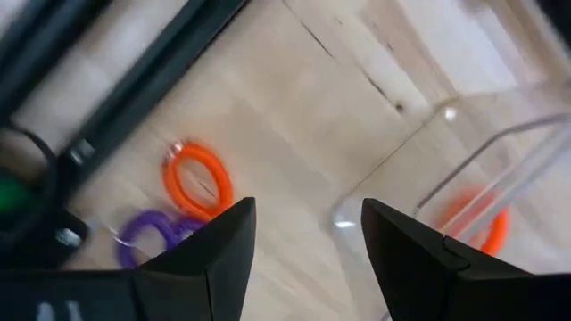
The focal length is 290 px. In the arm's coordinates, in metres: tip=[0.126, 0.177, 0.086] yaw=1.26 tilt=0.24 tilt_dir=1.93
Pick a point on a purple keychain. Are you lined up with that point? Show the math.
Purple keychain: pixel (152, 218)
Spot straight below the gripper: (277, 164)
Error right in the picture ≈ -0.085 m
Error up in the picture ≈ -0.033 m
Picture right, in the arm's axes = (cos(yaw), sin(yaw)) = (cos(1.26), sin(1.26)) = (0.306, 0.952)
Picture up, in the arm's axes = (-sin(yaw), cos(yaw)) = (-0.952, 0.306)
Move = error right × picture right + error up × picture up = -0.085 × (0.306, 0.952) + (-0.033) × (-0.952, 0.306) = (0.005, -0.091) m
Target = tip + move = (0.126, 0.177) + (0.005, -0.091) = (0.131, 0.086) m
Distance to move = √(0.005² + (-0.091)²) = 0.091 m
Lined up (within 0.02 m)? 0.091 ≥ 0.02, so no
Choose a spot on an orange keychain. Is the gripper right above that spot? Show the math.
Orange keychain: pixel (189, 151)
Spot straight below the gripper: (277, 164)
Error right in the picture ≈ -0.057 m
Error up in the picture ≈ 0.012 m
Picture right, in the arm's axes = (cos(yaw), sin(yaw)) = (cos(1.26), sin(1.26)) = (0.306, 0.952)
Picture up, in the arm's axes = (-sin(yaw), cos(yaw)) = (-0.952, 0.306)
Move = error right × picture right + error up × picture up = -0.057 × (0.306, 0.952) + 0.012 × (-0.952, 0.306) = (-0.029, -0.051) m
Target = tip + move = (0.126, 0.177) + (-0.029, -0.051) = (0.097, 0.126) m
Distance to move = √((-0.029)² + (-0.051)²) = 0.059 m
Lined up (within 0.02 m)? 0.059 ≥ 0.02, so no
